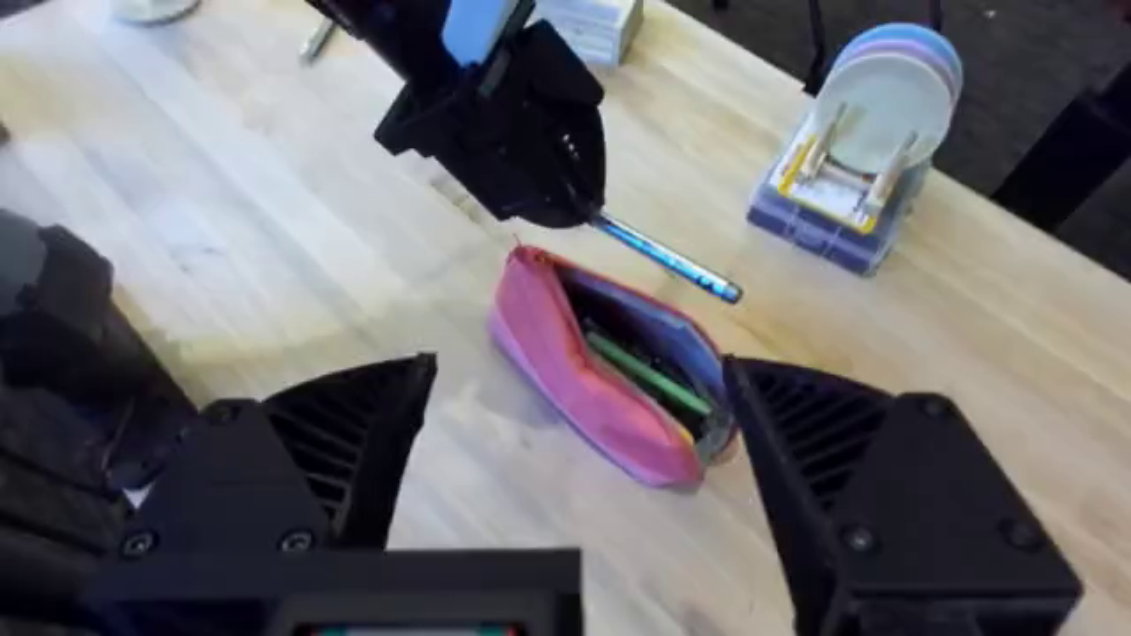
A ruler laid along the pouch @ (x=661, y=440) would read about 22.6 cm.
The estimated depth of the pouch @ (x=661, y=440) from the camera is 44.6 cm.
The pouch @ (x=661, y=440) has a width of 11.9 cm.
